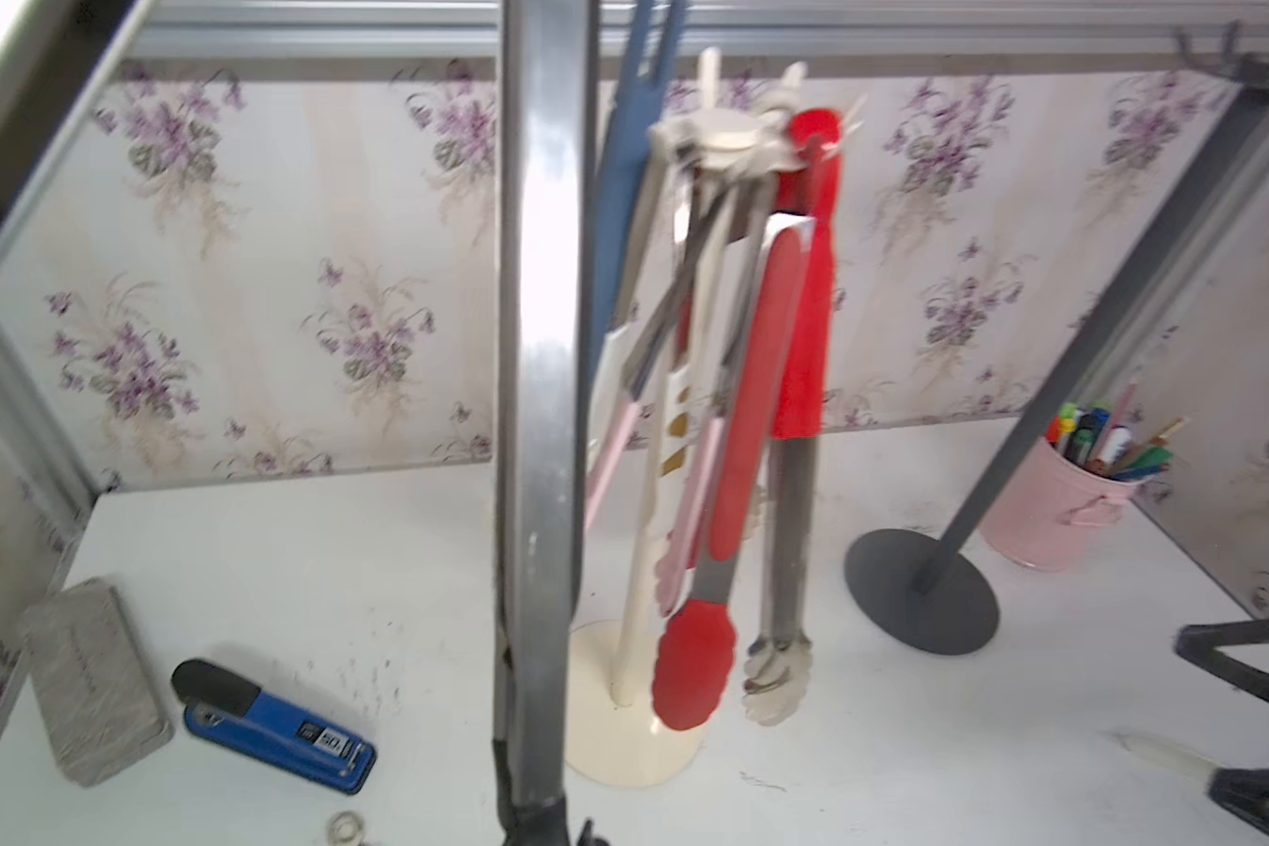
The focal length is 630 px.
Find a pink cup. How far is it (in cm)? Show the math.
Pixel: (1040, 524)
Edges: (1020, 564), (1084, 471)
Apparent span = sqrt((1084 - 1020)**2 + (564 - 471)**2) = 113 px
True span ~ 10.5 cm
Distance = focal length * true span / apparent span = 630 * 10.5 / 113 = 58.5 cm
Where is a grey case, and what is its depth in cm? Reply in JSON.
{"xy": [98, 704], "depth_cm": 46.4}
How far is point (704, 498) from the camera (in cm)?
25.9
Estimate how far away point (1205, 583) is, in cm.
63.3
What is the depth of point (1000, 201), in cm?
64.9
